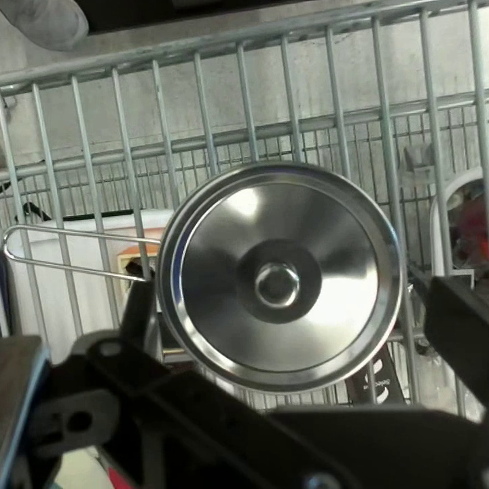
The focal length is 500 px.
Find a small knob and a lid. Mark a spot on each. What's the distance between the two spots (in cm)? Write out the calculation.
Small knob: at (277, 286), depth ≈ 22.4 cm
Lid: at (232, 320), depth ≈ 22.9 cm
Offset across the image ≈ 2.6 cm
Depth offset = 22.9 - 22.4 = 0.5 cm
Straight-line distance = √(offset across the image² + depth offset²) = √(2.6² + 0.5²) = 2.6 cm
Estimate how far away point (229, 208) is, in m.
0.220
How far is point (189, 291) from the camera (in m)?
0.228
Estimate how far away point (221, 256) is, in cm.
22.5
